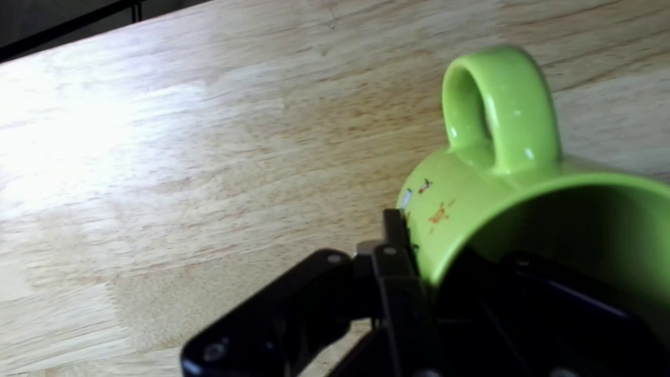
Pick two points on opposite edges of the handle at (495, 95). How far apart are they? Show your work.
Real span ≈ 4.2 cm
Endpoints: (487, 49), (509, 173)
Span in the image = √((509 - 487)² + (173 - 49)²) = 126 px
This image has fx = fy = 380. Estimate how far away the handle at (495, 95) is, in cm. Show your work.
Distance = focal length × real span / span in the image = 380 × 4.2 / 126 = 12.7 cm
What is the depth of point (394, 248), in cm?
12.9
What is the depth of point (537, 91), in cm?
11.5
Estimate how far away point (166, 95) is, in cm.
21.3
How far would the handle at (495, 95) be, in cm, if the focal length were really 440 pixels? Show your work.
Distance = focal length × real span / span in the image = 440 × 4.2 / 126 = 14.7 cm
